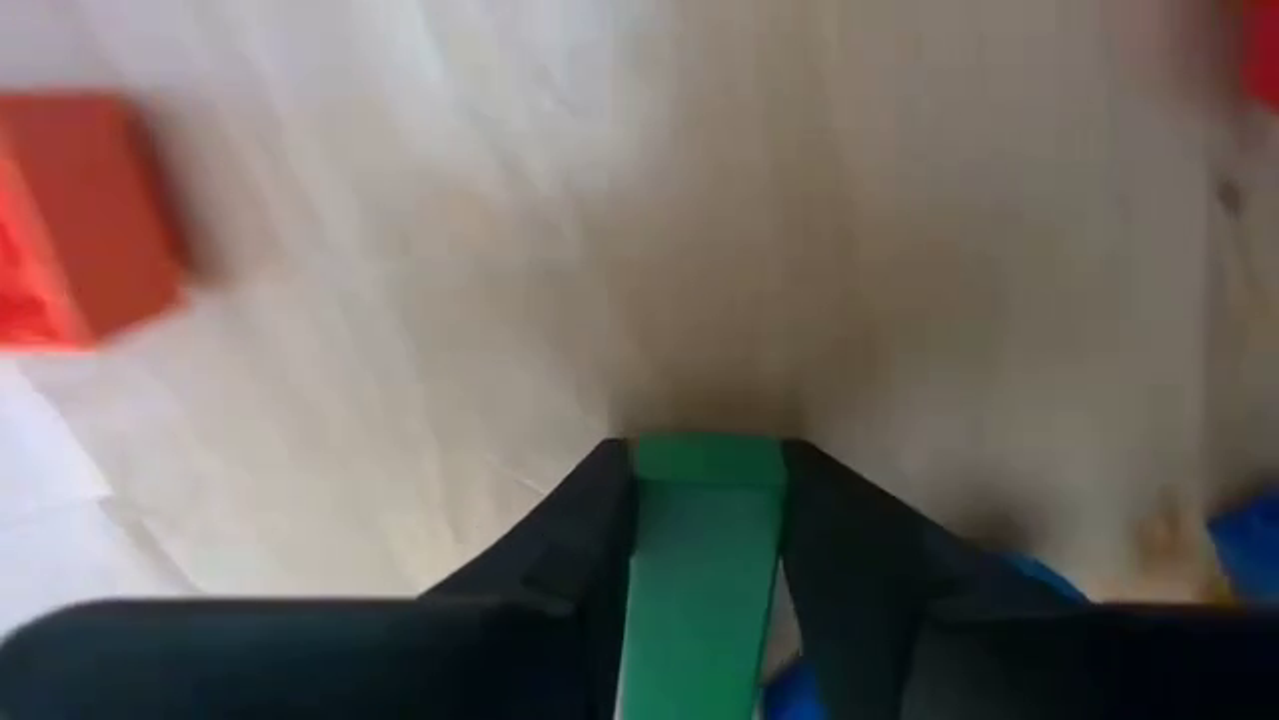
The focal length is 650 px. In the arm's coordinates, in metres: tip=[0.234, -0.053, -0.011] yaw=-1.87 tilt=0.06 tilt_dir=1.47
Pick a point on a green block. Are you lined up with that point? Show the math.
Green block: pixel (700, 551)
Where the gripper would land: (704, 479)
Gap right in the image ≈ -0.002 m
Gap up in the image ≈ -0.005 m
Image right, in the arm's axes = (cos(yaw), sin(yaw)) = (cos(-1.87), sin(-1.87)) = (-0.295, -0.956)
Image up, in the arm's axes = (-sin(yaw), cos(yaw)) = (0.956, -0.295)
Move = gap right × image right + gap up × image up = -0.002 × (-0.295, -0.956) + (-0.005) × (0.956, -0.295) = (-0.004, 0.003) m
Goal = tip + move = (0.234, -0.053) + (-0.004, 0.003) = (0.230, -0.050) m
Length of the move = √((-0.004)² + 0.003²) = 0.005 m
Lined up (within 0.02 m)? 0.005 < 0.02, so yes
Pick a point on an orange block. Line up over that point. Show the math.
Orange block: pixel (80, 223)
Where the gripper would land: (704, 479)
Gap right in the image ≈ -0.081 m
Gap up in the image ≈ 0.045 m
Image right, in the arm's axes = (cos(yaw), sin(yaw)) = (cos(-1.87), sin(-1.87)) = (-0.295, -0.956)
Image up, in the arm's axes = (-sin(yaw), cos(yaw)) = (0.956, -0.295)
Move = gap right × image right + gap up × image up = -0.081 × (-0.295, -0.956) + 0.045 × (0.956, -0.295) = (0.067, 0.064) m
Goal = tip + move = (0.234, -0.053) + (0.067, 0.064) = (0.301, 0.011) m
Length of the move = √(0.067² + 0.064²) = 0.093 m
Lined up to begin with (within 0.02 m)? 0.093 ≥ 0.02, so no
